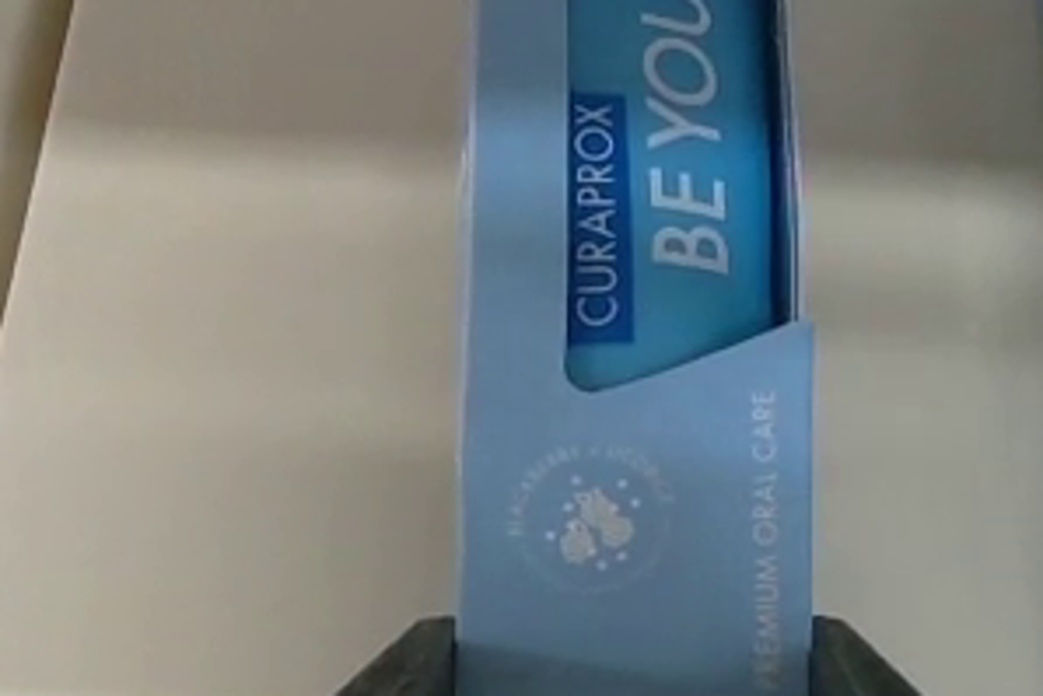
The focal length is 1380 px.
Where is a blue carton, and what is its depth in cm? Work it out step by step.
Position in the image: (638, 253)
Edge pixels: (467, 286), (796, 286)
Size in pixels = 796 - 467 = 329 px
True size: about 3.4 cm
Distance = focal length * true size / size in pixels = 1380 * 3.4 / 329 = 14.3 cm
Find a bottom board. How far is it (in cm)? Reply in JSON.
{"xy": [264, 148], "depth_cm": 20.9}
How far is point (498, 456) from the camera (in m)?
0.140
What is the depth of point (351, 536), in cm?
18.9
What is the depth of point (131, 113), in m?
0.211
